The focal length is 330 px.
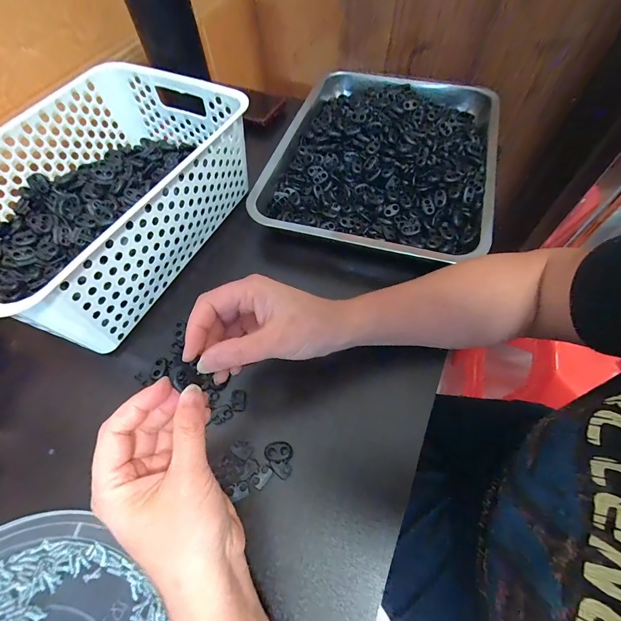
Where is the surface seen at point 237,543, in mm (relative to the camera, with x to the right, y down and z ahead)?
(-43, 138, 195)

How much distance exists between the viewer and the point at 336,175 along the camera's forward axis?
0.424 meters

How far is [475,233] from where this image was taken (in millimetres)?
364

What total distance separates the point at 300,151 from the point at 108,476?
1.357ft

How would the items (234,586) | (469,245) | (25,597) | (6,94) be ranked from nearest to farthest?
(234,586)
(25,597)
(469,245)
(6,94)

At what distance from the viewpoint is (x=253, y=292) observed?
23.4cm

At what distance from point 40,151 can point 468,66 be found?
34.58 inches

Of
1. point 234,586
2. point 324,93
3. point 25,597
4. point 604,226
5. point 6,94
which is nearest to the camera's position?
point 234,586

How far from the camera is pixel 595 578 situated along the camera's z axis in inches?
7.34

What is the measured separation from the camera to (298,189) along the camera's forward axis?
16.34 inches

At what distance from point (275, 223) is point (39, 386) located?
0.296 metres

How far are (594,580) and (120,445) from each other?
283mm

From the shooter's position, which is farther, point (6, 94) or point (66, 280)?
point (6, 94)

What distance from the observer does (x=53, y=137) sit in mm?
389

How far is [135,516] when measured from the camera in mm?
176

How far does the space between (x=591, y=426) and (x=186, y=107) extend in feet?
1.677

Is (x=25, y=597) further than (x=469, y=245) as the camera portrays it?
No

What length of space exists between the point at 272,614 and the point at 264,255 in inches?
13.56

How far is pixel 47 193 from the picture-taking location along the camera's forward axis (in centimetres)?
37.7

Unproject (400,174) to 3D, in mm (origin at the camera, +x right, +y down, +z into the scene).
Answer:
(112, -170, 411)

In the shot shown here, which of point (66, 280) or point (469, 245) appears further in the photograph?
point (469, 245)

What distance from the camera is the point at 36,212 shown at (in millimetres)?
365

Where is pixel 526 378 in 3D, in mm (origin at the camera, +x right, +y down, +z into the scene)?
(509, 161, 774)
